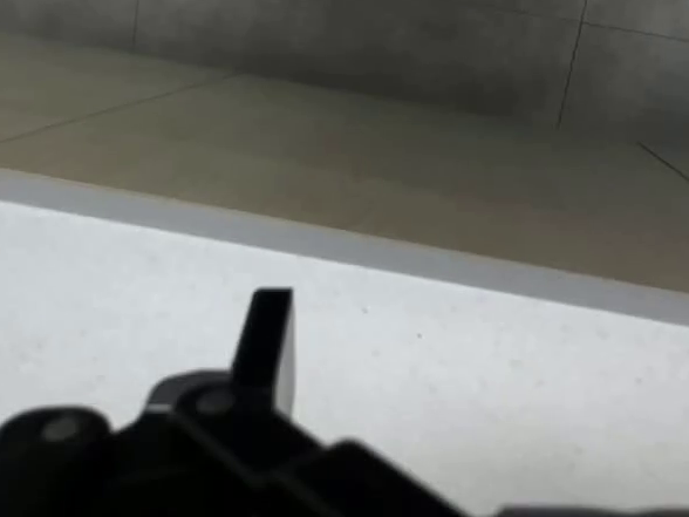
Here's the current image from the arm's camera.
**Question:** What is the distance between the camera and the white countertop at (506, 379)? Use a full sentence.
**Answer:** The camera's distance to the white countertop at (506, 379) comes out to 34.2 cm.

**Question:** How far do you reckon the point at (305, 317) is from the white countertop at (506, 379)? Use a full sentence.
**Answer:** The point at (305, 317) and the white countertop at (506, 379) are 8.4 cm apart.

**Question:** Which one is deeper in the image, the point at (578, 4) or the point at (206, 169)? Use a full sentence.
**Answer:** Looking at the point at (206, 169) and the point at (578, 4), the one further back is the point at (578, 4).

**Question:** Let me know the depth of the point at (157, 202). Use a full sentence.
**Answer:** The distance from the camera to the point at (157, 202) is 37.0 cm.

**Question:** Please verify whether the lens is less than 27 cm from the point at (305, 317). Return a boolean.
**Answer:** False

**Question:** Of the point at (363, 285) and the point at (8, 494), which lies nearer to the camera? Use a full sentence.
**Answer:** Of the point at (363, 285) and the point at (8, 494), nearest the camera position is the point at (8, 494).

